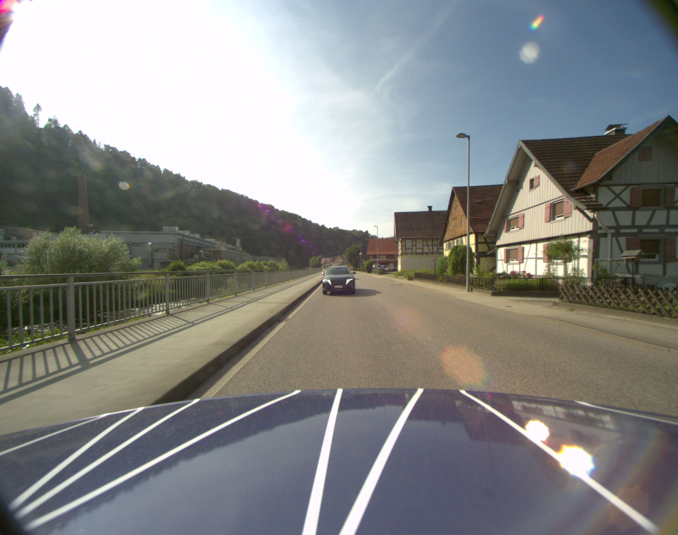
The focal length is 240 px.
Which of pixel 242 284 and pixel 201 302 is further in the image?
pixel 242 284

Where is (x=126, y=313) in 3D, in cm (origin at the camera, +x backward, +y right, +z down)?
(-549, -494, 101)

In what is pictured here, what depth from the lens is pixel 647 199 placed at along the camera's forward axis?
11480 millimetres

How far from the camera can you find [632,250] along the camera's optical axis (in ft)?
37.5

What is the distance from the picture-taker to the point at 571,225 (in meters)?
12.9

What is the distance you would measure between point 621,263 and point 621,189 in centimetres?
358

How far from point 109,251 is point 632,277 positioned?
50.4 meters

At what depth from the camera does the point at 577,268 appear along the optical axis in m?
12.5

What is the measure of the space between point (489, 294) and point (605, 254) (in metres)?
6.67

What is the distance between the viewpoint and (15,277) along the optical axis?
87.3ft

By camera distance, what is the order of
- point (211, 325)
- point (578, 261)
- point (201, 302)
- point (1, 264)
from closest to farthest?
1. point (211, 325)
2. point (201, 302)
3. point (578, 261)
4. point (1, 264)

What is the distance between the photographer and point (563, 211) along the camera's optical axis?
1364 centimetres

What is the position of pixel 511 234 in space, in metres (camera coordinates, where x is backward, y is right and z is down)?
(-18.24, 13.13, -2.76)

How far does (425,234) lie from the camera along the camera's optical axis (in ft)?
120

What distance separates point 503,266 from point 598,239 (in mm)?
7930

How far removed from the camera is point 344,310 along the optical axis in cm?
915

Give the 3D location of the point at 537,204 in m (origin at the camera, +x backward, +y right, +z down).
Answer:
(-15.53, 12.86, -4.31)

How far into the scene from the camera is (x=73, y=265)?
2907 centimetres

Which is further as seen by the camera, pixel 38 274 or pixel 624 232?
pixel 38 274

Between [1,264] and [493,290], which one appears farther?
[1,264]

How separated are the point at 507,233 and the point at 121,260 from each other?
160 feet

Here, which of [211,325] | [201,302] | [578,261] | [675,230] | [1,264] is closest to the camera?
[211,325]

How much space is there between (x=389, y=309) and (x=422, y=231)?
31215 millimetres
